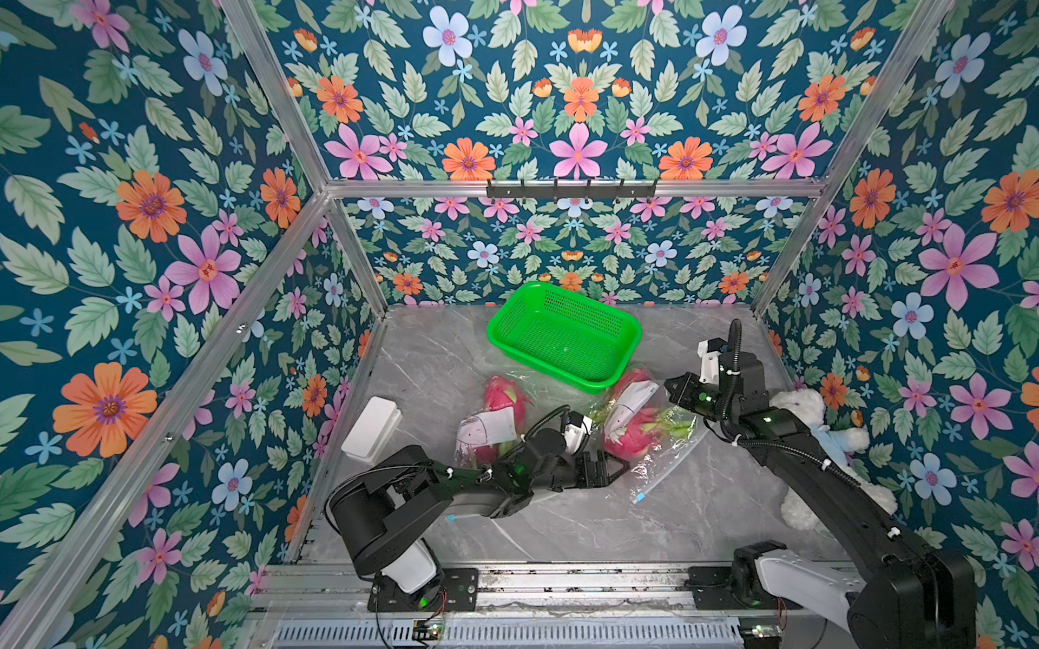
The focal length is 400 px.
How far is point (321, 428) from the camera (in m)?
0.97
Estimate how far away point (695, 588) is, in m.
0.75
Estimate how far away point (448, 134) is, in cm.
85.5
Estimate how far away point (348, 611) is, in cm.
73.0
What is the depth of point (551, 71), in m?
0.77
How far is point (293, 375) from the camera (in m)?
0.88
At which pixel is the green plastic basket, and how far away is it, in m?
(571, 332), 1.155 m
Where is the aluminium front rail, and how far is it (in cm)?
(284, 608), 73.6 cm
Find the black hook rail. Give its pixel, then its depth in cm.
(523, 191), 93.5 cm
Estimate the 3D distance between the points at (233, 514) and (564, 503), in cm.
61.8
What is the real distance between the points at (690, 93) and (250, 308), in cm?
92.9
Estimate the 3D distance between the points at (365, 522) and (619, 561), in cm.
54.6
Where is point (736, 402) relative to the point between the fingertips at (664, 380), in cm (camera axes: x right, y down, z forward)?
5.1, 1.4, -21.0
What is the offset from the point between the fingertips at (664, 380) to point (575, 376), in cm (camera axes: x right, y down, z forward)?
-17.7, 0.3, 12.8
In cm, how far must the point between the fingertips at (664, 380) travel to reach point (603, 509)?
30.7
